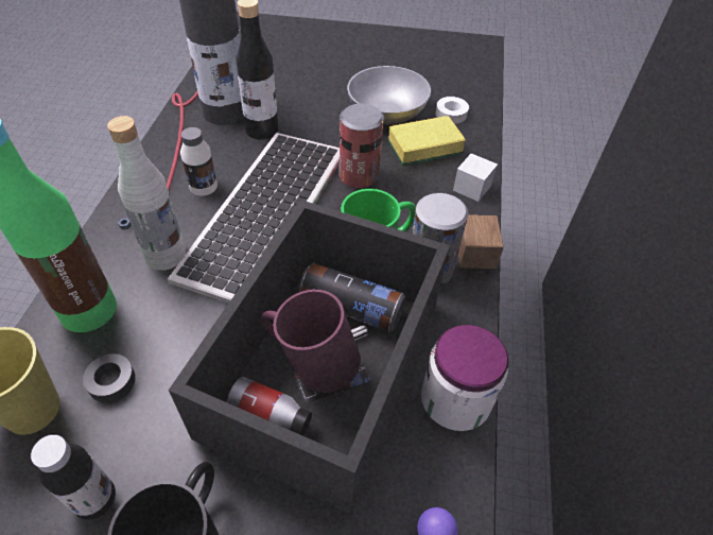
> Can you tell me whether pixel (140, 83) or pixel (280, 22) is closer to the camera?
pixel (280, 22)
> How much depth separates the sponge at pixel (425, 140) from pixel (169, 69)?
approx. 165.7 cm
> please estimate depth for the bottle at pixel (73, 477)
approx. 51.3 cm
> Give me the depth of pixel (695, 37).
approx. 103.1 cm
